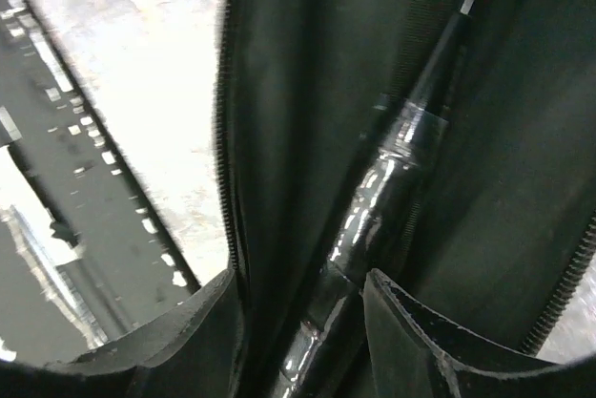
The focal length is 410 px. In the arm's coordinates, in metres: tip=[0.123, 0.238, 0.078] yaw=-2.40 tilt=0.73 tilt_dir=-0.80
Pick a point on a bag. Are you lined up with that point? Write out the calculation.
Bag: pixel (292, 367)
Going straight down, the gripper lands at: (304, 253)
Offset right in the picture ≈ -0.004 m
Offset up in the picture ≈ -0.043 m
Picture right, in the arm's axes = (cos(yaw), sin(yaw)) = (cos(-2.40), sin(-2.40)) = (-0.737, -0.675)
Picture up, in the arm's axes = (-sin(yaw), cos(yaw)) = (0.675, -0.737)
Move = offset right * picture right + offset up * picture up = -0.004 * (-0.737, -0.675) + (-0.043) * (0.675, -0.737) = (-0.026, 0.034) m
Target = tip + move = (0.123, 0.238) + (-0.026, 0.034) = (0.097, 0.272) m
Distance to move = sqrt((-0.026)^2 + 0.034^2) = 0.043 m
Lined up (within 0.02 m)? 0.043 >= 0.02, so no
